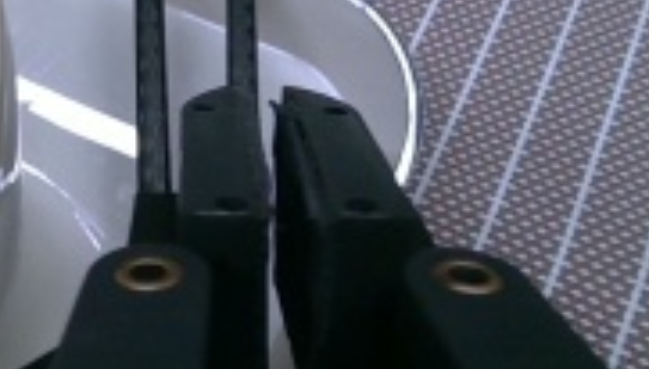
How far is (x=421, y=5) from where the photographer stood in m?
0.16

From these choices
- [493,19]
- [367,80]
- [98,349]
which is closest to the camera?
[98,349]

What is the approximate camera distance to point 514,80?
0.16 meters

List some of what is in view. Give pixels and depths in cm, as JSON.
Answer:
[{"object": "small tray", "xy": [338, 37], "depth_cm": 14.3}]

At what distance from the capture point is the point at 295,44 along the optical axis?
0.490ft

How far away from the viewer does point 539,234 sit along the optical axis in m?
0.14

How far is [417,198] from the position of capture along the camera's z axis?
0.14 meters

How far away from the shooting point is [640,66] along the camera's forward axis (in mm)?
162

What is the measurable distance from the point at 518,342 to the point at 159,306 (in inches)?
1.16

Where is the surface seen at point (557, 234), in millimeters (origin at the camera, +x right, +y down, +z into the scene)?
(40, 8, 145)

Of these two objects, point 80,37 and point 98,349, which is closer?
point 98,349

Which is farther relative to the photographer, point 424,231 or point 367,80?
point 367,80

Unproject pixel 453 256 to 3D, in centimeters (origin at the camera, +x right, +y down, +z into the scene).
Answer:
(1.2, 0.7, 7.8)

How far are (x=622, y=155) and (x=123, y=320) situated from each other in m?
0.11

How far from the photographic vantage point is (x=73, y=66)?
14.7cm

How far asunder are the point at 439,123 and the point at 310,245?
0.07m

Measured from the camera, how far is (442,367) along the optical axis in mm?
66

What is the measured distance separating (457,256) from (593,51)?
99 mm
